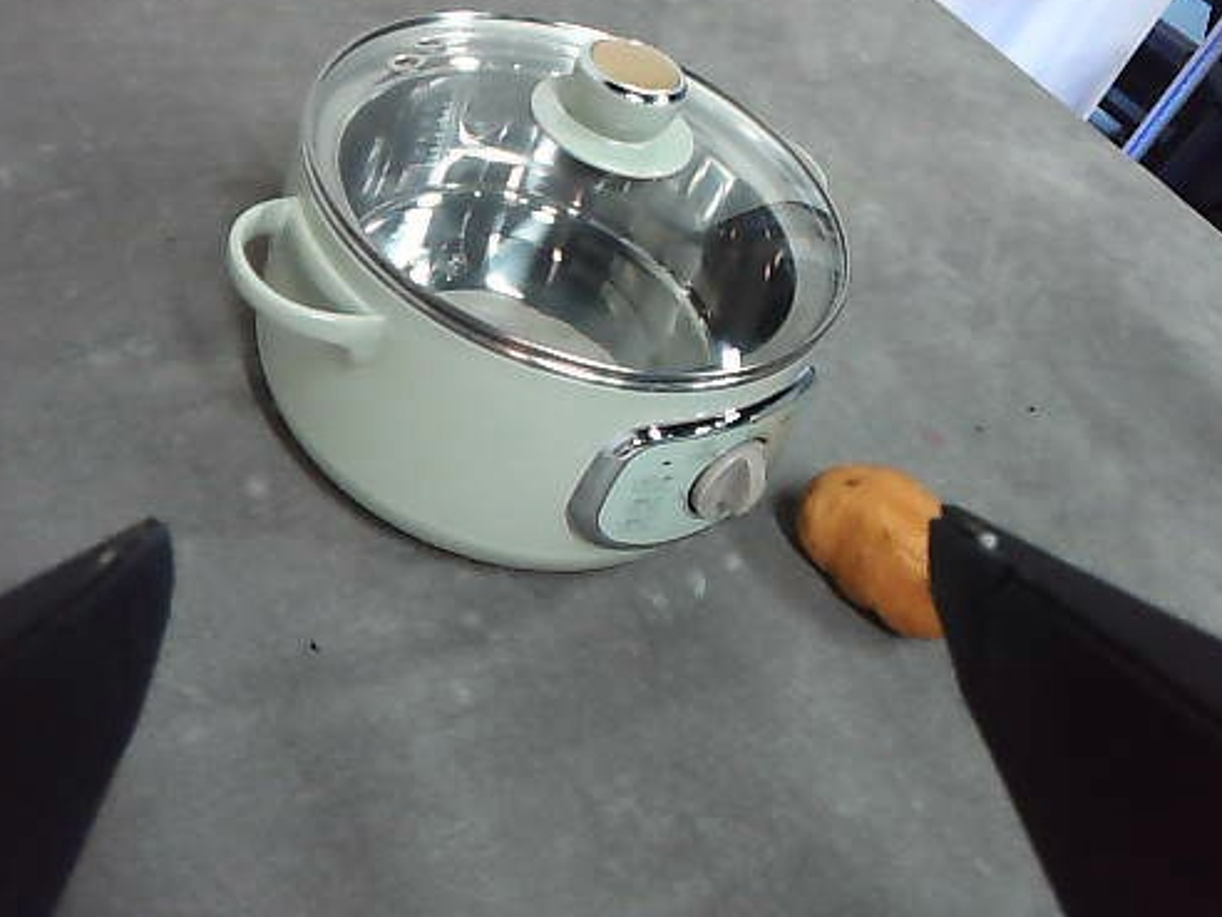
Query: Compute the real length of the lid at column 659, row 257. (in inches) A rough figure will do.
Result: Around 9in, longest side.
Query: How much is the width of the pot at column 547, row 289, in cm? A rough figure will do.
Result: The pot at column 547, row 289: about 22cm.
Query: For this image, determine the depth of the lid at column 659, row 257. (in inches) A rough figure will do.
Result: Depth: 22in.
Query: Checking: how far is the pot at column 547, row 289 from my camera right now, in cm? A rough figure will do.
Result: Roughly 58cm from the viewpoint.
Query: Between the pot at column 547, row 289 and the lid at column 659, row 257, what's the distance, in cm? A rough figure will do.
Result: Just about 6cm.
